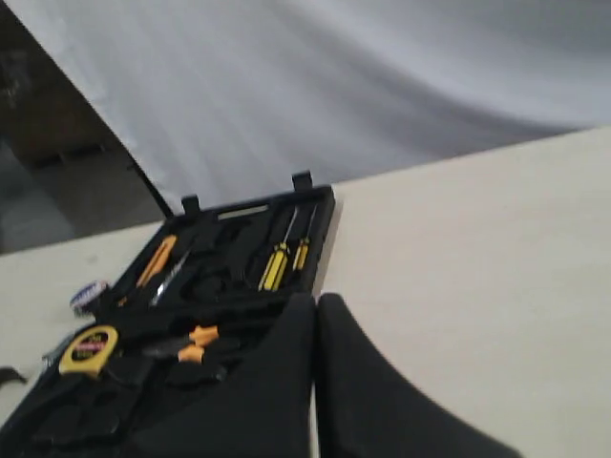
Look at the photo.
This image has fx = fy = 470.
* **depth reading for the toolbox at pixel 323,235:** 592mm
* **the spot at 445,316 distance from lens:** 431mm
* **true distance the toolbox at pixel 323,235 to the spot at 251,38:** 602mm
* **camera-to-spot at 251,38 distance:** 1019mm
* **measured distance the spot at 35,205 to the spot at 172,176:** 2687mm
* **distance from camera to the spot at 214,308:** 500mm
